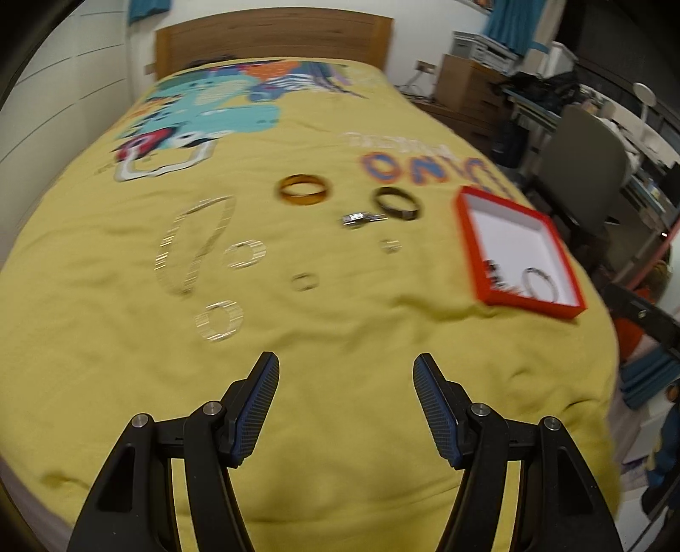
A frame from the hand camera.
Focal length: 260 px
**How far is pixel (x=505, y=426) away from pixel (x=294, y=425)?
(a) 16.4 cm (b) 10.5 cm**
(a) 16.4 cm

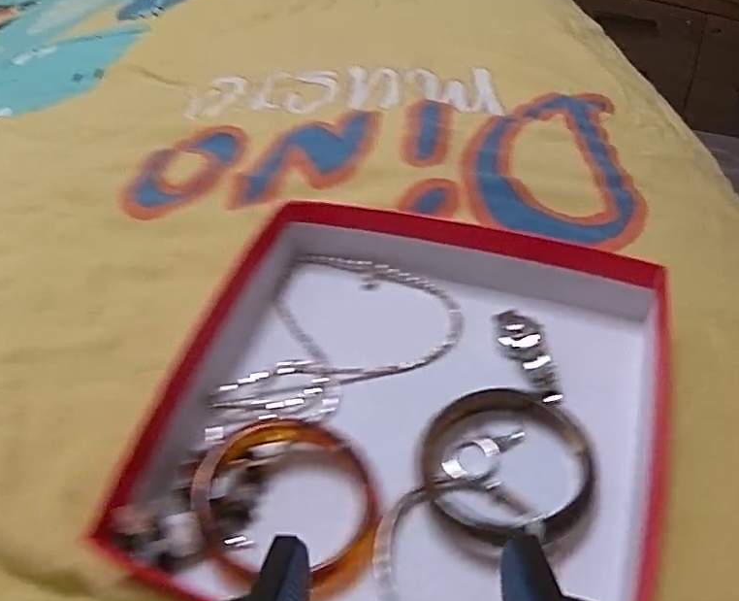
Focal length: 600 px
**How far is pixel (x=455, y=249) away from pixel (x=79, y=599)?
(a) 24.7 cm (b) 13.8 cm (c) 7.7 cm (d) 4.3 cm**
(a) 24.7 cm

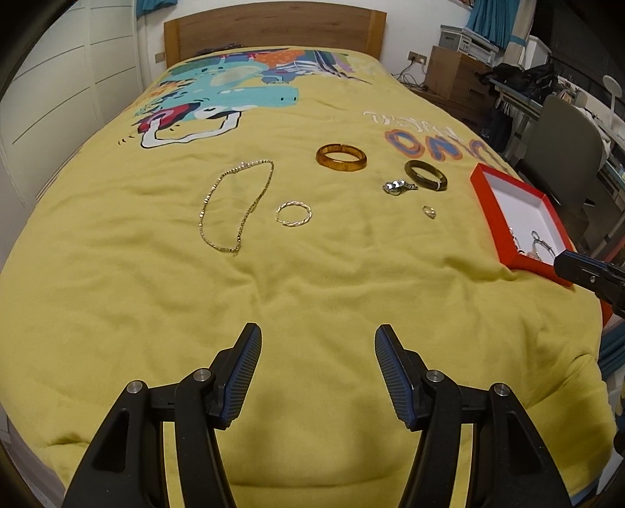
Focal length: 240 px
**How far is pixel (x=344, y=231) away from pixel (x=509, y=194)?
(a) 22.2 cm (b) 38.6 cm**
(b) 38.6 cm

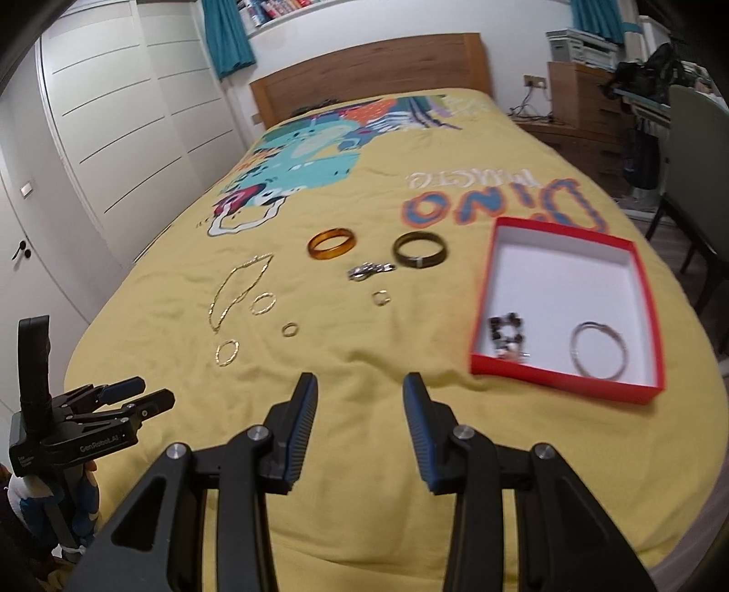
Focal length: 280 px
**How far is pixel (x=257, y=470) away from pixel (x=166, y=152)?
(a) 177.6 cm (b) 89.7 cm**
(a) 177.6 cm

